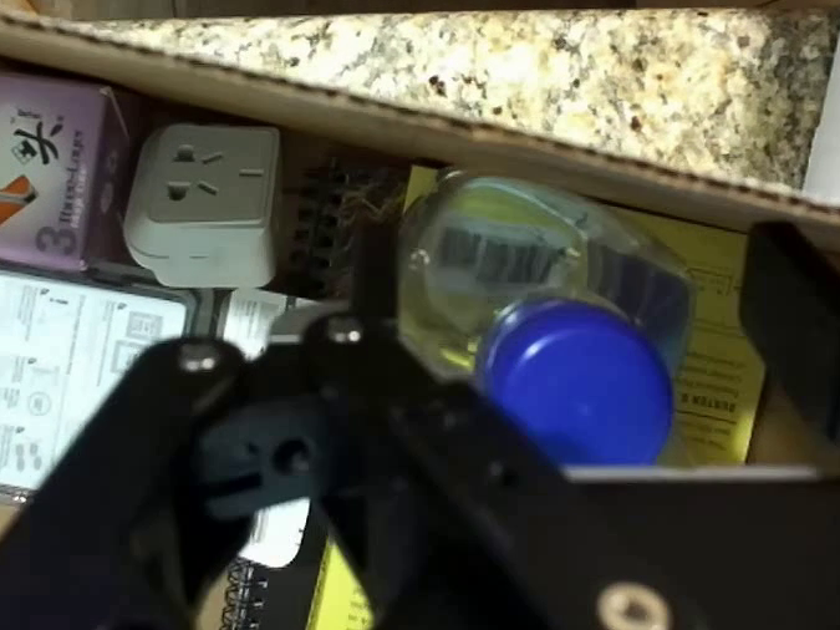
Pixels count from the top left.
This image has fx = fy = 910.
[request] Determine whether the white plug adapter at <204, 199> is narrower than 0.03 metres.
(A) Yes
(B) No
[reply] B
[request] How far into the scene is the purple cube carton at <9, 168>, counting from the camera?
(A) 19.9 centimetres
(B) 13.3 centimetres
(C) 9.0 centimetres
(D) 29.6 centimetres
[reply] D
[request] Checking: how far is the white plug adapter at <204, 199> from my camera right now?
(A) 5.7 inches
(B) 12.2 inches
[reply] B
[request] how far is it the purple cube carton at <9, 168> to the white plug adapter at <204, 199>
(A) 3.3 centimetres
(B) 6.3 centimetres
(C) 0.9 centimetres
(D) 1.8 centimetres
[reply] B
